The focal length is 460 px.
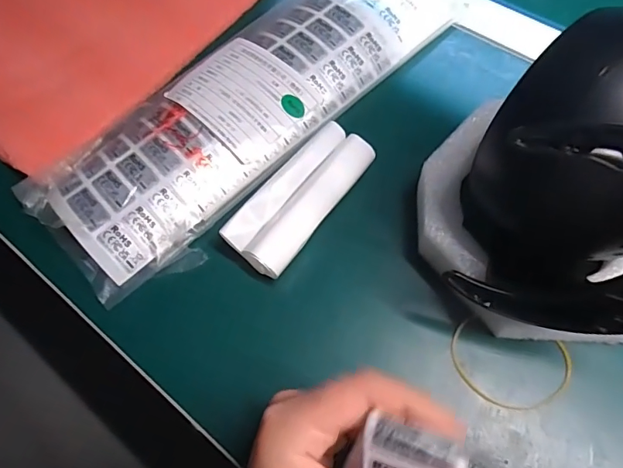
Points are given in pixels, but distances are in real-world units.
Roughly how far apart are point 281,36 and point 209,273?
0.611 ft

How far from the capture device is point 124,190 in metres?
0.298

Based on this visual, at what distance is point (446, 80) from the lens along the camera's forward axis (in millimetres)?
356

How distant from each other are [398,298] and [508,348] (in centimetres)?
7.0

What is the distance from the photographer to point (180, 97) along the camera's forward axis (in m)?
0.328

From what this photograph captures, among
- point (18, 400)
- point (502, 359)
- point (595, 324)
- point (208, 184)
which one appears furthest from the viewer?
point (18, 400)

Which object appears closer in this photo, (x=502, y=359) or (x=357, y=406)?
(x=357, y=406)

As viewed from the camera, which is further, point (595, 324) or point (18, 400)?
point (18, 400)

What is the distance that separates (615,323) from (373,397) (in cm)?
11.9

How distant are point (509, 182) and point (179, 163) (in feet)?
0.665

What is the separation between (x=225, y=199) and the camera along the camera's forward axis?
0.310 meters

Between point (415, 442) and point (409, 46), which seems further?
point (409, 46)

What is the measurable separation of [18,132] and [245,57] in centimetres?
17.8

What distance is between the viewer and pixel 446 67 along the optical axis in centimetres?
36.1

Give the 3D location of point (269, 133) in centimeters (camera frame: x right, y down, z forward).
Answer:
(-2.9, -6.9, 31.7)

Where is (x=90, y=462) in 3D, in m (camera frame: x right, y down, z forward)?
(-0.414, 0.428, 0.862)

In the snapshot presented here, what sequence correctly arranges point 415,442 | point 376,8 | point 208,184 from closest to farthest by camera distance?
point 415,442
point 208,184
point 376,8

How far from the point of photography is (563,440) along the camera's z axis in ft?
0.809

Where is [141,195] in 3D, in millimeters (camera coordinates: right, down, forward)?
(-110, -25, 298)

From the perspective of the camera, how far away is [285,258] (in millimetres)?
282

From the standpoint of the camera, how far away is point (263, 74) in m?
0.326

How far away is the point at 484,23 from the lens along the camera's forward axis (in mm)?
373

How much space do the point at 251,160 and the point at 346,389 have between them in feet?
0.593
